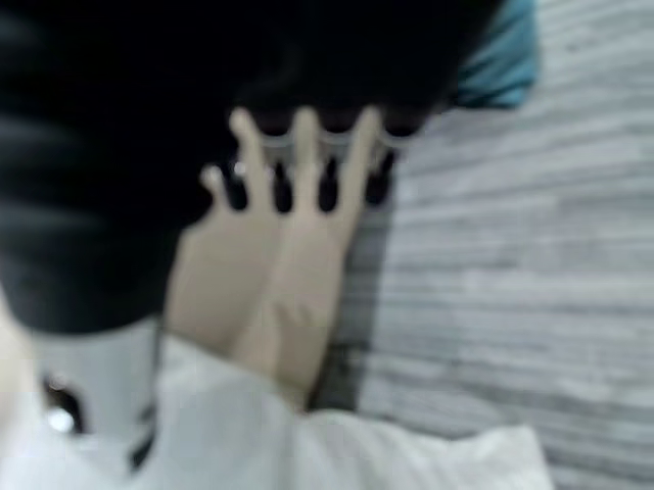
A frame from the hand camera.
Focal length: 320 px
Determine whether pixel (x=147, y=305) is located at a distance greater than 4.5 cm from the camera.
Yes
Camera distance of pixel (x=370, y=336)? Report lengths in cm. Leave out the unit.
51.6
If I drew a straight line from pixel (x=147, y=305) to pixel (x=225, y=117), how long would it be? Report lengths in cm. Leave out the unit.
7.4
